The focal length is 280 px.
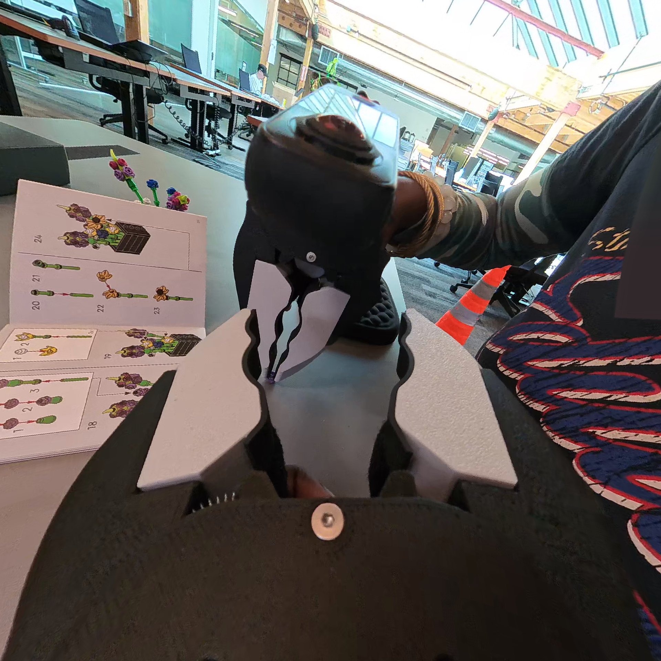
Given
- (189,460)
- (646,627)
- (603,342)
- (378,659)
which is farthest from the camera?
(603,342)

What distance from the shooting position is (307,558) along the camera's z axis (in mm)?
45

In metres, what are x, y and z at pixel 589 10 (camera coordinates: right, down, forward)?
(3.712, -4.591, 3.979)

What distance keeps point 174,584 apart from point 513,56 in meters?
7.235

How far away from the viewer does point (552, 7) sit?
407.5cm

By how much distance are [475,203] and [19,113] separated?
274.2 cm

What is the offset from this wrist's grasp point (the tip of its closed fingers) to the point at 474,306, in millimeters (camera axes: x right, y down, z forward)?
(588, -87, 990)

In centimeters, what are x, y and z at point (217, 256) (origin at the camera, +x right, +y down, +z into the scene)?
(-14.3, -9.4, 35.2)

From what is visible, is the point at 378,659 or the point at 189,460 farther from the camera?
the point at 189,460

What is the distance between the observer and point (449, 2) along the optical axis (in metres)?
4.342

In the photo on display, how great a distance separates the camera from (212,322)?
0.255 metres

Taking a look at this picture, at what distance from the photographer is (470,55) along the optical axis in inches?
184.97

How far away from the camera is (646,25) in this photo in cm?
364.8

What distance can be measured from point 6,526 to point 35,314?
0.138 metres

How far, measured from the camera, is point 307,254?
16.7 cm

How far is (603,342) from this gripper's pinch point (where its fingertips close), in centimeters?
17.5

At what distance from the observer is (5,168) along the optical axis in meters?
0.294

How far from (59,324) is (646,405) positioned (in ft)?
1.208

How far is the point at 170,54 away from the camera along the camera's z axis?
4.296 meters

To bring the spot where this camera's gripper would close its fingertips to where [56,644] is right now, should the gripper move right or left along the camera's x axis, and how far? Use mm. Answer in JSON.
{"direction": "left", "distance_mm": 39}

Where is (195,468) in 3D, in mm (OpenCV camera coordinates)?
(-30, 31, 62)

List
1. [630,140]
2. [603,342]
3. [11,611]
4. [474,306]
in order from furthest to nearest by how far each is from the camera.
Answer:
[474,306]
[630,140]
[603,342]
[11,611]

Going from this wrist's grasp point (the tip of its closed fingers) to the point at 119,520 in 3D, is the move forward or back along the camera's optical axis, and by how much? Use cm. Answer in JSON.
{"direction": "back", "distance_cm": 9.0}

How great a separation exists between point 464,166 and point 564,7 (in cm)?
222.7

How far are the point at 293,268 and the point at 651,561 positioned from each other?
23.4 centimetres

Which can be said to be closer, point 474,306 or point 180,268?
point 180,268

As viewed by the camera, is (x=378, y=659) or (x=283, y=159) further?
(x=283, y=159)
